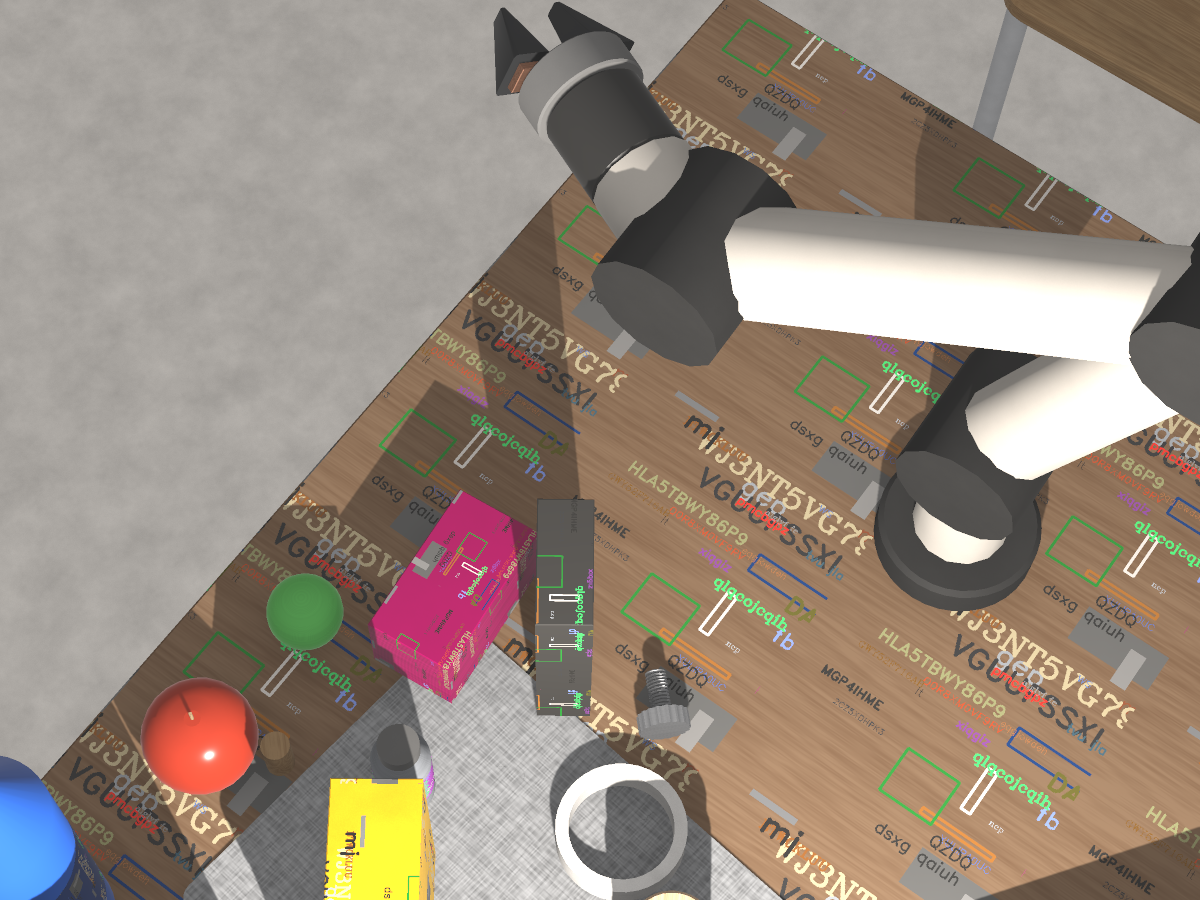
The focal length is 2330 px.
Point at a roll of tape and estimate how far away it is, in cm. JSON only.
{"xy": [636, 781], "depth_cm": 168.6}
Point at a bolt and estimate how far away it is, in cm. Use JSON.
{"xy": [661, 710], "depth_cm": 169.1}
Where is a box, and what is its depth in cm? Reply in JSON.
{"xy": [564, 606], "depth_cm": 156.4}
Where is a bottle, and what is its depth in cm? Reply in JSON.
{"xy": [403, 757], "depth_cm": 160.9}
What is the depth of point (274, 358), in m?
2.902
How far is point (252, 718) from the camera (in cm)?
166.9
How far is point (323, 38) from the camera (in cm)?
311.1
